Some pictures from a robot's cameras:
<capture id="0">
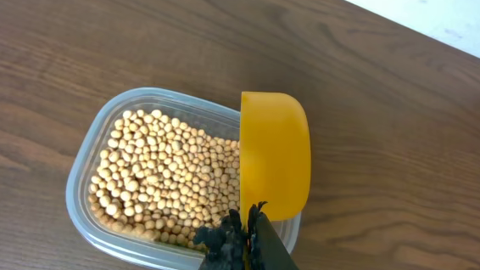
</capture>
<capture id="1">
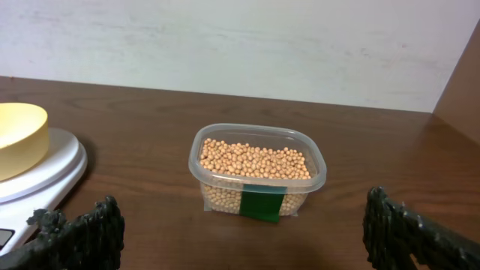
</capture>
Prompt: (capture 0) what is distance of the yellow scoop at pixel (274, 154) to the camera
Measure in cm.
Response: 10.9

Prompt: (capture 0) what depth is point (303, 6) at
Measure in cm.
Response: 39.1

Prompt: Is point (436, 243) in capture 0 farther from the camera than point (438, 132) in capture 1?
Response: Nope

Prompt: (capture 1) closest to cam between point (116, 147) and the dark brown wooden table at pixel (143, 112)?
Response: point (116, 147)

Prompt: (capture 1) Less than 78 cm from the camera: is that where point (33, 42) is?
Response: Yep

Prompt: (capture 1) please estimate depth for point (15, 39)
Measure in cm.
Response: 53.4

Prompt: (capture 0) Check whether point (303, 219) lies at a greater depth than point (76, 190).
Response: Yep

